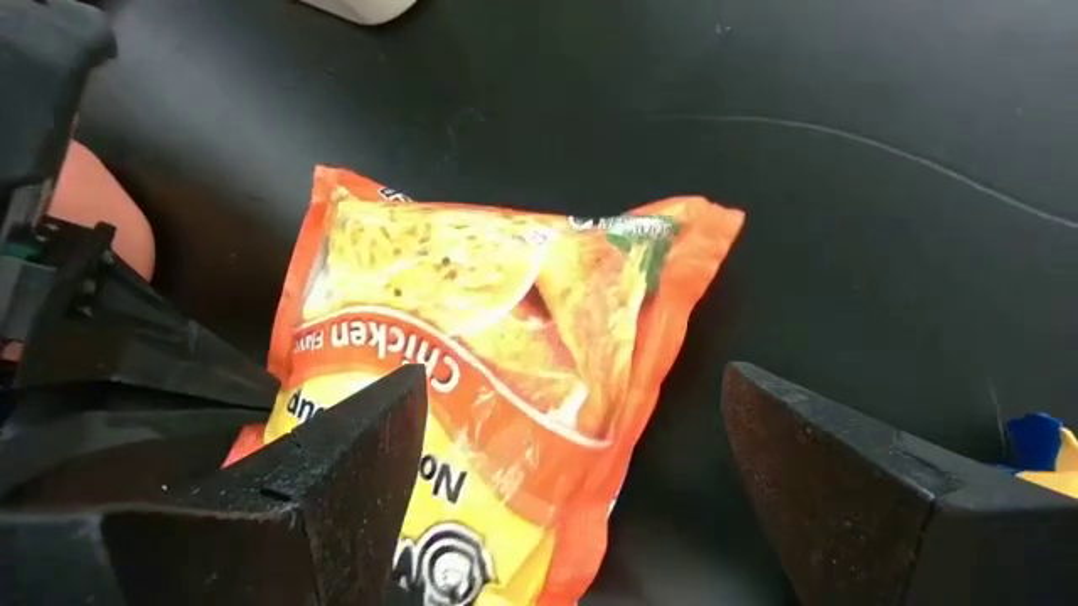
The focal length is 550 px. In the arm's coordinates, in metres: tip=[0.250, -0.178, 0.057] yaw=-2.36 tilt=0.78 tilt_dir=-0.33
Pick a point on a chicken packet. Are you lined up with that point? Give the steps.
Chicken packet: pixel (566, 345)
Spot straight below the gripper: (633, 415)
Offset right in the image ≈ -0.016 m
Offset up in the image ≈ 0.018 m
Image right, in the arm's axes = (cos(yaw), sin(yaw)) = (cos(-2.36), sin(-2.36)) = (-0.710, -0.704)
Image up, in the arm's axes = (-sin(yaw), cos(yaw)) = (0.704, -0.710)
Move = offset right * image right + offset up * image up = -0.016 * (-0.710, -0.704) + 0.018 * (0.704, -0.710) = (0.024, -0.002) m
New position = tip + move = (0.250, -0.178) + (0.024, -0.002) = (0.274, -0.180) m
Distance to move = sqrt(0.024^2 + (-0.002)^2) = 0.024 m
Lined up (within 0.02 m)? 0.024 >= 0.02, so no
